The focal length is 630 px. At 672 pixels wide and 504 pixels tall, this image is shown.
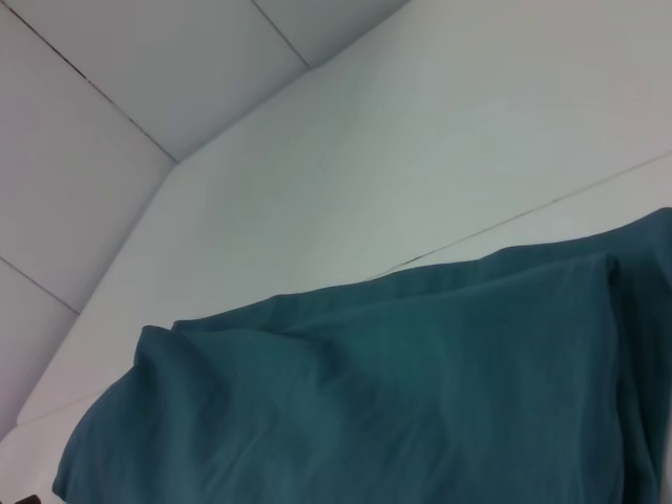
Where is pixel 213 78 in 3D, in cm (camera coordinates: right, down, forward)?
(-22.4, -30.9, 111.7)

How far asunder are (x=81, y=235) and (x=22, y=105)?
0.782 ft

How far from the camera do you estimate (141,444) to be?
0.568 m

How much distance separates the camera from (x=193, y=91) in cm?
114.9

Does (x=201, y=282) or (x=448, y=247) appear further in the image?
(x=201, y=282)

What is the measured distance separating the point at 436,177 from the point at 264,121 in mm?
575

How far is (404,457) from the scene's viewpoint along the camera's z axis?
353 mm

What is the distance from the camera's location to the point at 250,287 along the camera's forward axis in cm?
65.5

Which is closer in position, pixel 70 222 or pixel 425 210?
pixel 425 210

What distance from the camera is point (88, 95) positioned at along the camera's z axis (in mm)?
1183

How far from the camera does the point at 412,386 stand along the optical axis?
38.9 cm

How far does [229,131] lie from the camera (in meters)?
1.167

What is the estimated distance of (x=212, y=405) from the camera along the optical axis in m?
0.543

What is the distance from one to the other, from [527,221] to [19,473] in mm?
659

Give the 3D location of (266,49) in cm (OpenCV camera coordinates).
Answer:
(-12.5, -33.8, 105.5)

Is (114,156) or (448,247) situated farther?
(114,156)

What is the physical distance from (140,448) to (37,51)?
2.785ft

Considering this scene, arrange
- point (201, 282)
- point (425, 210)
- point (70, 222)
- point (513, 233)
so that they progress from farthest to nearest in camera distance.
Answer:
point (70, 222) > point (201, 282) > point (425, 210) > point (513, 233)

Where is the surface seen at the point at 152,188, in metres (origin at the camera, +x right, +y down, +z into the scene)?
(-0.366, -0.129, 1.238)

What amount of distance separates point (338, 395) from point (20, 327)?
0.745 m

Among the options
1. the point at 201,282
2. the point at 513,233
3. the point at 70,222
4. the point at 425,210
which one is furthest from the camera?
the point at 70,222

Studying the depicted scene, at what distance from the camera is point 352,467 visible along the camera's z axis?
0.378 metres

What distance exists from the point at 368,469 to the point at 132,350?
0.475 m
